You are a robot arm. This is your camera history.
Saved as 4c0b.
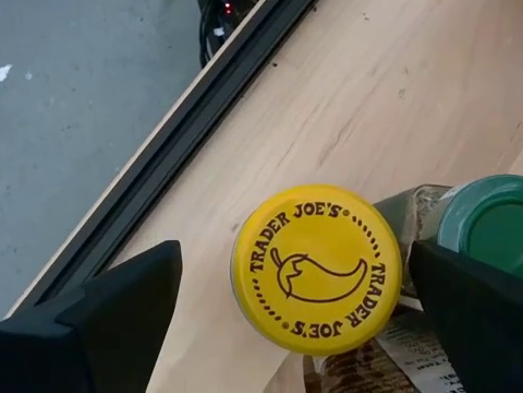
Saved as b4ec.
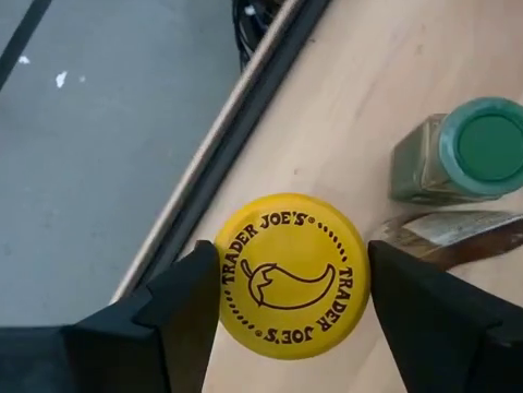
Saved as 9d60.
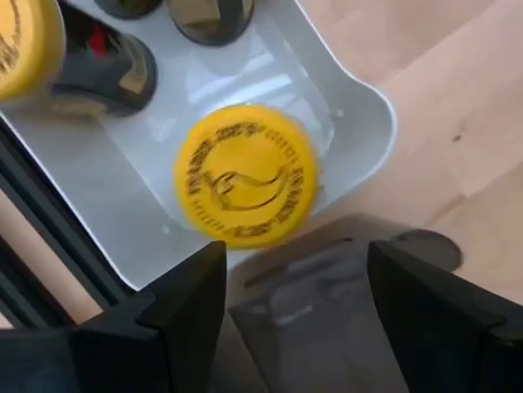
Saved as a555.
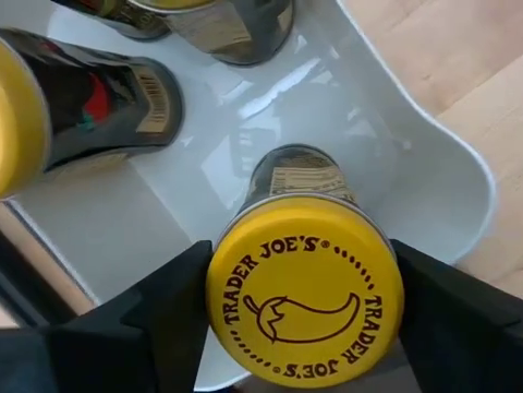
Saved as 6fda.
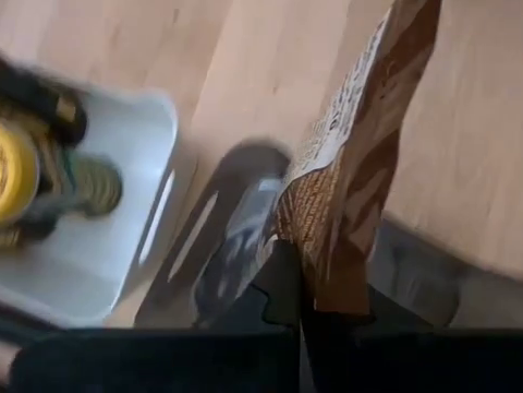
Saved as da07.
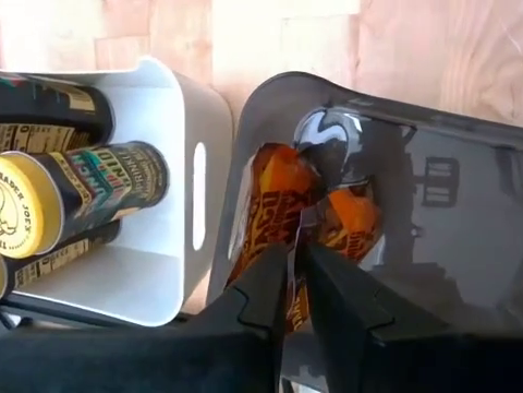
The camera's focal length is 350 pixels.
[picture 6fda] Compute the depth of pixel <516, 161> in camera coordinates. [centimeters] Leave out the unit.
25.9
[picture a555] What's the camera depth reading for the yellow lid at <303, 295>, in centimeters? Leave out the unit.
8.3
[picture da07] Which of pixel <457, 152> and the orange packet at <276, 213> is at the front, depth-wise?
orange packet at <276, 213>
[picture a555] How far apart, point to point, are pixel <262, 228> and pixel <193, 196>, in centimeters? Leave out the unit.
12.5
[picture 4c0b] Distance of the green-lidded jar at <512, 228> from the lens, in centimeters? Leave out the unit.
9.5
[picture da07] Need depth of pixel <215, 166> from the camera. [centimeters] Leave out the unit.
21.7
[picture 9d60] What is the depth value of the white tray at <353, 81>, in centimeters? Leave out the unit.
16.0
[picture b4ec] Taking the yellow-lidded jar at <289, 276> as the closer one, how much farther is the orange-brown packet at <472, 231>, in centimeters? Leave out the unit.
4.9
